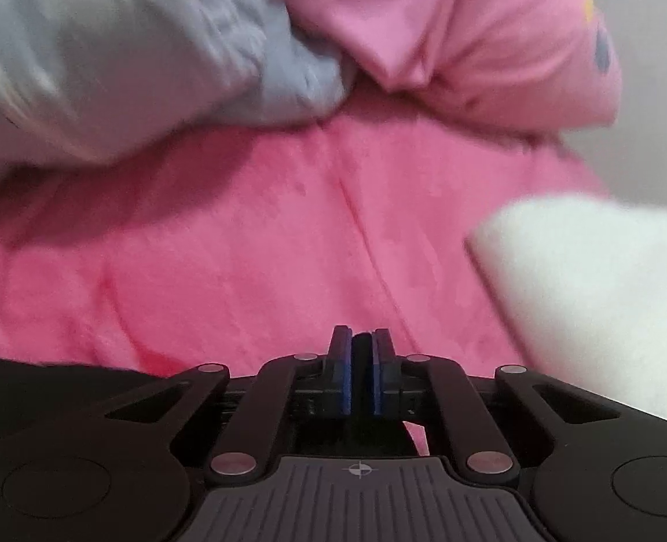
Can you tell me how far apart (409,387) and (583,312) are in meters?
0.14

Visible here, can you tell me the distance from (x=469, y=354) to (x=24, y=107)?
0.24 meters

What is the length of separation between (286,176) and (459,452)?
224 millimetres

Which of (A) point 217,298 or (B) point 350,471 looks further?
(A) point 217,298

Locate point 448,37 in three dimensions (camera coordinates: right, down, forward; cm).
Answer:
(8.3, -17.0, 27.5)

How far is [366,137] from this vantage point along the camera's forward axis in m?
0.31

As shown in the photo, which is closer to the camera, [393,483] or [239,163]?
[393,483]

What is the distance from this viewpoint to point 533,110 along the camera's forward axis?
1.070 ft

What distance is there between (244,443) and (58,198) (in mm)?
207

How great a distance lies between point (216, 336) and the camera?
195 mm

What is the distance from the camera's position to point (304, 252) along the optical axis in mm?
236

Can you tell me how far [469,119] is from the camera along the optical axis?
33.9 centimetres

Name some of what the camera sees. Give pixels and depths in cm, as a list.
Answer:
- bunched pink quilt (447,0): 25.4 cm

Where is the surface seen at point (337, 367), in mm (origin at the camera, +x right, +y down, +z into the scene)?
(1, 25, 109)

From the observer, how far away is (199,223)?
228 mm

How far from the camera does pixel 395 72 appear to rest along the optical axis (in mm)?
293

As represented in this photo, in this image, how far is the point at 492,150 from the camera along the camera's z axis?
0.34 meters

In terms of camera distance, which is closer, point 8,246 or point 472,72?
point 8,246
